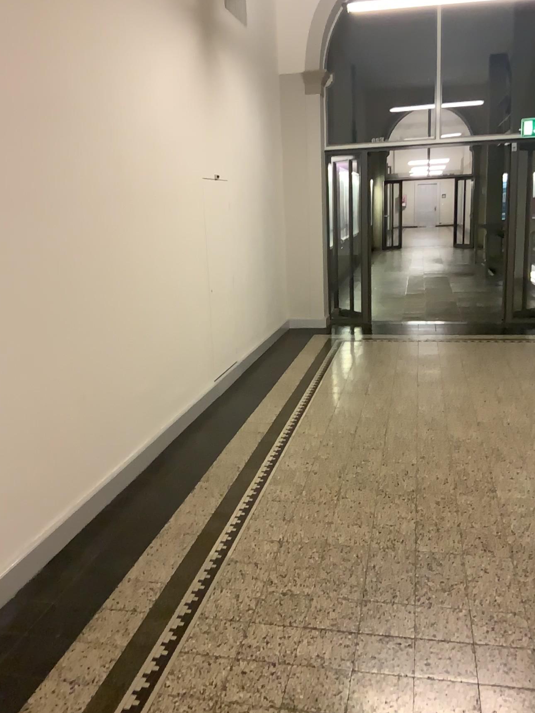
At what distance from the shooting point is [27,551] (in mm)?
2803

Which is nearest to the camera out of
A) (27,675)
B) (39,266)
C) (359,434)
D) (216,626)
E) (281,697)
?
(281,697)

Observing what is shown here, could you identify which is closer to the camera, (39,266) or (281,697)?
(281,697)

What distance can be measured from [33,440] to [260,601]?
1180mm

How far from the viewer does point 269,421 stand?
4668mm

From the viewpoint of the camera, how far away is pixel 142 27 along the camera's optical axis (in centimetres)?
393

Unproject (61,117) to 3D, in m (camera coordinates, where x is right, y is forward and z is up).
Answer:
(-0.95, 3.03, 1.10)

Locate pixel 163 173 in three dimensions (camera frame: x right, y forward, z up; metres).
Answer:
(-0.68, 4.32, 1.21)

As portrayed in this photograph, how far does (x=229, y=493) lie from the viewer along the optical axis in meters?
3.58

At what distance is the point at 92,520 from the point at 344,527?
124 cm

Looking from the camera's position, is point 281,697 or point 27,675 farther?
point 27,675

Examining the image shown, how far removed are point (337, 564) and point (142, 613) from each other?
0.83m

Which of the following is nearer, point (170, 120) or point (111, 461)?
point (111, 461)

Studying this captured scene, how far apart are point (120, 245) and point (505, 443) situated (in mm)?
2604

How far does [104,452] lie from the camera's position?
3.55 meters

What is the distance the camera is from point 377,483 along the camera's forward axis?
3.61 meters

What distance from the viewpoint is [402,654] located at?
227 cm

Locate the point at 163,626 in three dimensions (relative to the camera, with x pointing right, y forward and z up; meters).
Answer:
(-0.38, 2.48, -0.99)

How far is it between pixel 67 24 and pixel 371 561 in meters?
2.80

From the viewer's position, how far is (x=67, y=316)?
313 centimetres

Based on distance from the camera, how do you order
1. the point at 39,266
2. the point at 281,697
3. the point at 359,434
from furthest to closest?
the point at 359,434
the point at 39,266
the point at 281,697

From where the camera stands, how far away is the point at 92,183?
10.9 feet

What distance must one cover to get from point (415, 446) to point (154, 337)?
1770 millimetres
